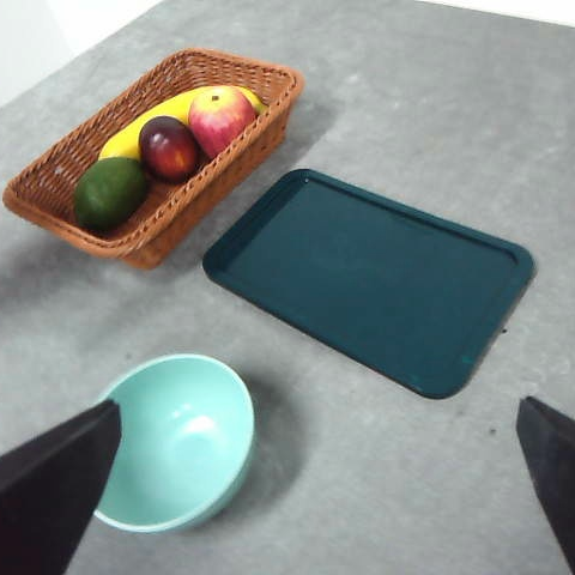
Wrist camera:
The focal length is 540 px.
delta to the teal bowl at pixel (179, 442) (gripper frame) (meters)	left: 0.104, down: 0.181, forward: 0.227
side offset from the jaws to the dark green tray at pixel (371, 279) (meters)	right: 0.046
the dark green tray at pixel (371, 279) along-axis offset from the fingertips (meters)	0.336
